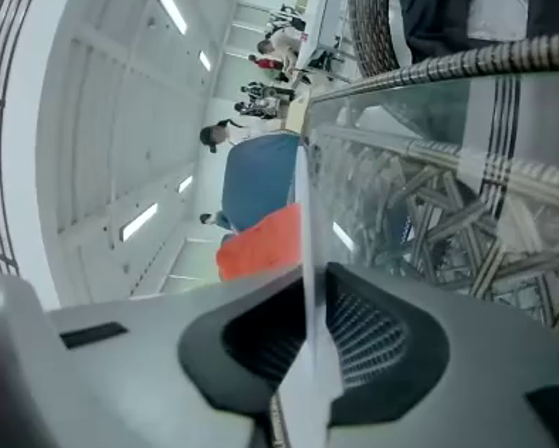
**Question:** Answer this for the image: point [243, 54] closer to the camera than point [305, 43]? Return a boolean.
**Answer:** false

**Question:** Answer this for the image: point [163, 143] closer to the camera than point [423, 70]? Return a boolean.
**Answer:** false

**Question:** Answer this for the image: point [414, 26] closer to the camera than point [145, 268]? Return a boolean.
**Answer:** true

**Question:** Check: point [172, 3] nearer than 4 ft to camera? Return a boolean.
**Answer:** false

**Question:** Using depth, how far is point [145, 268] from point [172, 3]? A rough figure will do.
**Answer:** 15 ft

